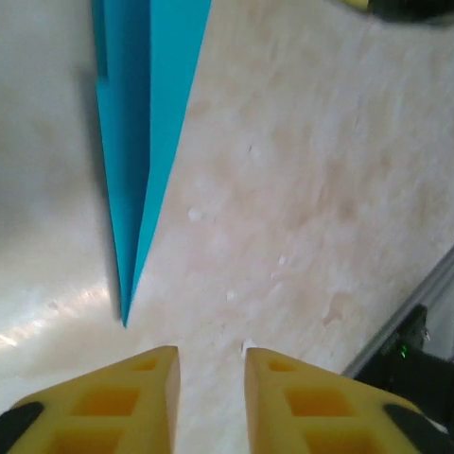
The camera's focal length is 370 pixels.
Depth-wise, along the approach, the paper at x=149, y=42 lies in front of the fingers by 3.2 inches.
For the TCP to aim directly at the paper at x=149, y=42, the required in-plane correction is 0.9 inches left and 2.9 inches up.
